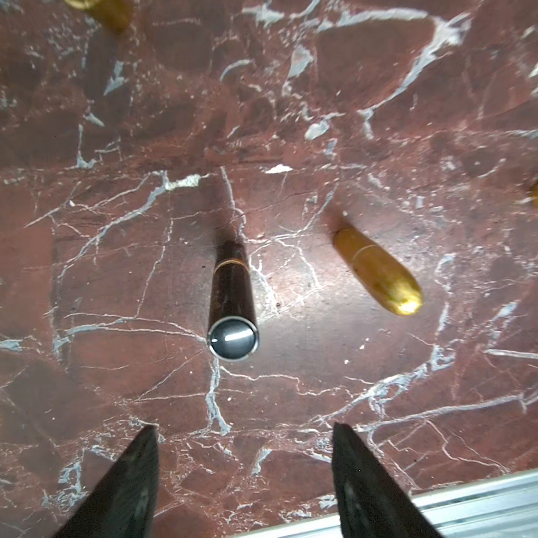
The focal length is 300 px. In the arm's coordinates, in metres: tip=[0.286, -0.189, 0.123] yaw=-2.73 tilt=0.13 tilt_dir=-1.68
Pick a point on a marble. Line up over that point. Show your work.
Marble: at (27, 203)
Where the gripper would land: (235, 285)
Gap right in the picture ≈ -0.117 m
Gap up in the picture ≈ 0.051 m
Picture right, in the arm's axes = (cos(yaw), sin(yaw)) = (cos(-2.73), sin(-2.73)) = (-0.916, -0.400)
Picture up, in the arm's axes = (-sin(yaw), cos(yaw)) = (0.400, -0.916)
Move = gap right × picture right + gap up × picture up = -0.117 × (-0.916, -0.400) + 0.051 × (0.400, -0.916) = (0.128, 0.000) m
Goal = tip + move = (0.286, -0.189) + (0.128, 0.000) = (0.414, -0.189) m
Distance to move = √(0.128² + 0.000²) = 0.128 m
Lined up already (within 0.02 m)? 0.128 ≥ 0.02, so no
